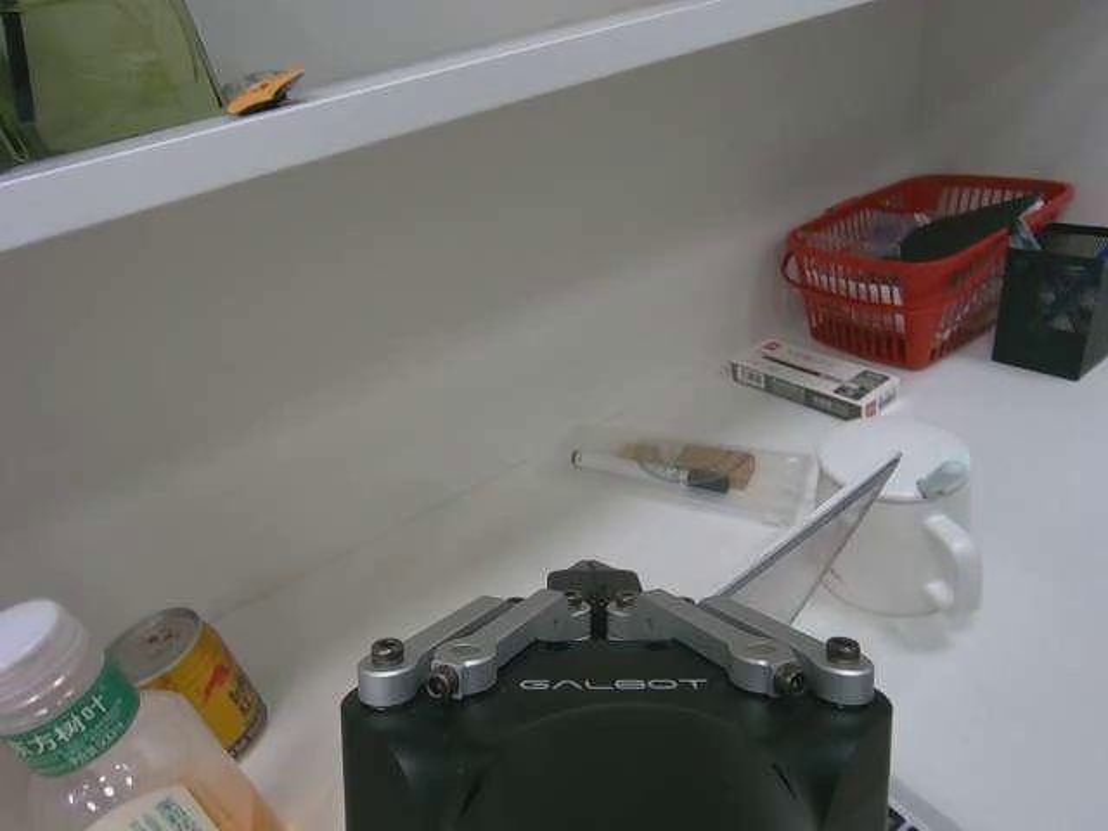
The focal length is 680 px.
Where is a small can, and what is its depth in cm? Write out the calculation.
Location: (170, 650)
Opposite edges: (139, 621), (255, 738)
Apparent size = √((255 - 139)² + (738 - 621)²) = 165 px
Physical size ≈ 10.3 cm
Distance from the camera = focal length × physical size / apparent size = 680 × 10.3 / 165 = 42.4 cm
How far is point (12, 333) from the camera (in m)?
0.423
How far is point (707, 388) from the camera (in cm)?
70.3
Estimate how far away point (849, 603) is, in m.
0.432
